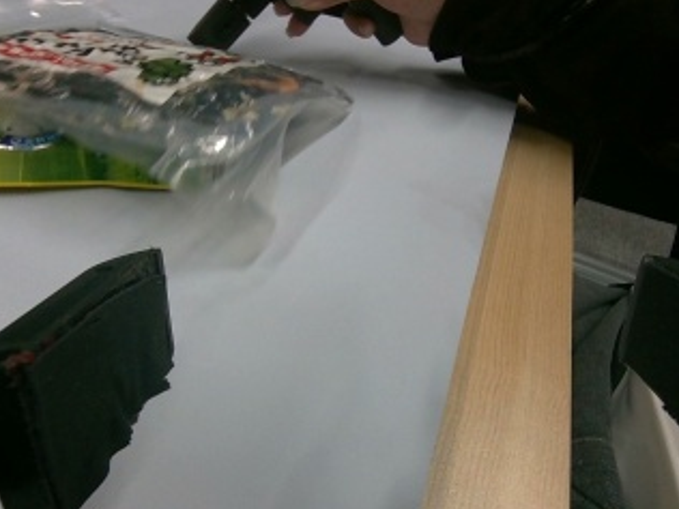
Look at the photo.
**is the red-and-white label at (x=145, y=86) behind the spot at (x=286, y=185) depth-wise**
no

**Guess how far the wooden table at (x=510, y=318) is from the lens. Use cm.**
Somewhere near 22.7 centimetres.

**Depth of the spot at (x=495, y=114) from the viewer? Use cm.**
The depth is 36.1 centimetres.

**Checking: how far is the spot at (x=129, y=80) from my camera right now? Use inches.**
The camera is 8.5 inches from the spot at (x=129, y=80).

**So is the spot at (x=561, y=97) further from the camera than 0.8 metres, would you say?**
no

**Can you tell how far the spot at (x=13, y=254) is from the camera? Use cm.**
Depth: 18.8 centimetres.

